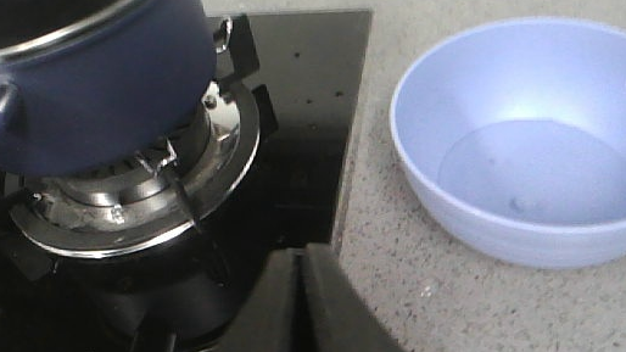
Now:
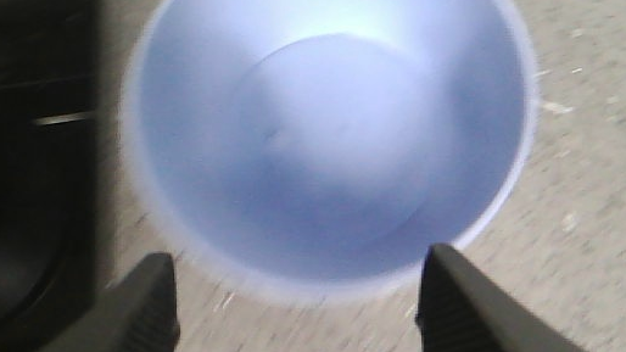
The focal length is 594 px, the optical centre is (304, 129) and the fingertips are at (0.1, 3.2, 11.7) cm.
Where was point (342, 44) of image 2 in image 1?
[548, 126]
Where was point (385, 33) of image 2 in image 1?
[585, 120]
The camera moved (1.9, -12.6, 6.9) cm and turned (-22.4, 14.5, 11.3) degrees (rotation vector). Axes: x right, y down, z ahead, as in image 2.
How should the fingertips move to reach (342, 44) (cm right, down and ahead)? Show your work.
In image 1: (548, 126)
Lens distortion: small
Corrected for the turn = (548, 126) rotated by (22.4, -14.5, -11.3) degrees = (370, -146)
Shift in y = -146 − 44 = -190 px
Pixels from centre = -146 − 129 = -275 px
Depth = (focal length × move down − pixels from centre × move ahead) / shift = (594 × (-12.6) − (-275) × 6.9) / (-190) = (-7484.4 − (-1897.5)) / (-190) = -5586.9 / (-190) = 29.4 cm
Right of the camera = (x − centre x) × depth / focal length = (342 − 304) × 29.4 / 594 = 1.9 cm
Down from the camera = (y − centre y) × depth / focal length = (44 − 129) × 29.4 / 594 = -4.2 cm
Offset = (right, down, depth) − fingertips = (1.9, -4.2, 29.4) − (0.1, 3.2, 11.7) = (1.8, -7.4, 17.7) cm
Between the fingers? no
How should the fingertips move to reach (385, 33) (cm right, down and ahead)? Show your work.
In image 1: (585, 120)
Lens distortion: small
Corrected for the turn = (585, 120) rotated by (22.4, -14.5, -11.3) degrees = (405, -158)
Shift in y = -158 − 33 = -191 px
Pixels from centre = -158 − 129 = -287 px
Depth = (focal length × move down − pixels from centre × move ahead) / shift = (594 × (-12.6) − (-287) × 6.9) / (-191) = (-7484.4 − (-1980.3)) / (-191) = -5504.1 / (-191) = 28.8 cm
Right of the camera = (x − centre x) × depth / focal length = (385 − 304) × 28.8 / 594 = 3.9 cm
Down from the camera = (y − centre y) × depth / focal length = (33 − 129) × 28.8 / 594 = -4.7 cm
Offset = (right, down, depth) − fingertips = (3.9, -4.7, 28.8) − (0.1, 3.2, 11.7) = (3.8, -7.9, 17.1) cm
Between the fingers? no
